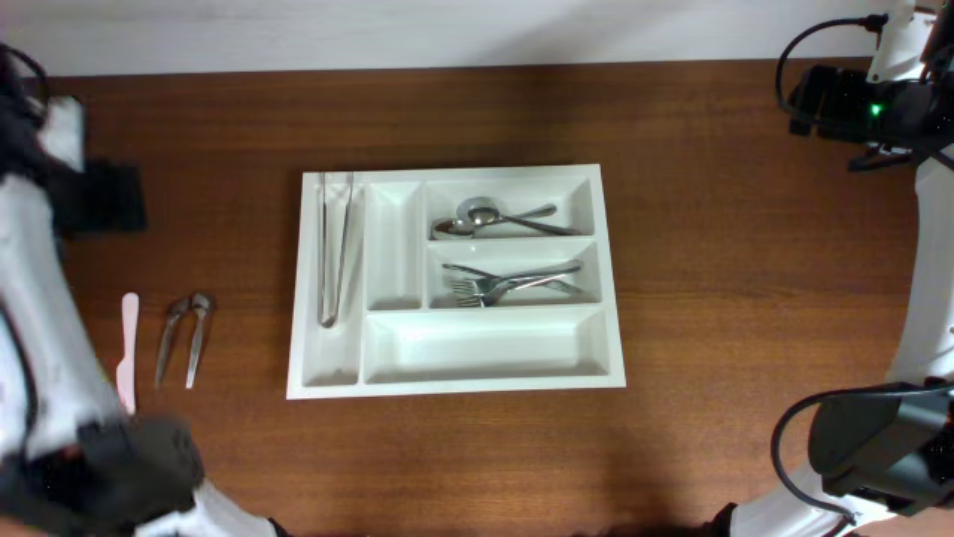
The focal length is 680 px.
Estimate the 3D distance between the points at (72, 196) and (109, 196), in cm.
5.0
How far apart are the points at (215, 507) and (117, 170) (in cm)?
33.1
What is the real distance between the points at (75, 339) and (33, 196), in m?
0.101
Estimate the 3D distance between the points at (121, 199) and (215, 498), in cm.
29.2
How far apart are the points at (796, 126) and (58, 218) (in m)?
0.693
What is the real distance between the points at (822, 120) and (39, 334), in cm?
67.9
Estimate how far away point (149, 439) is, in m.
0.445
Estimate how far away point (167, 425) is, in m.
0.485
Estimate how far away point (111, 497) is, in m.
0.462
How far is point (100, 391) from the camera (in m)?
0.438
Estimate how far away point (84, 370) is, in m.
0.436
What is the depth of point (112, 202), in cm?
62.3
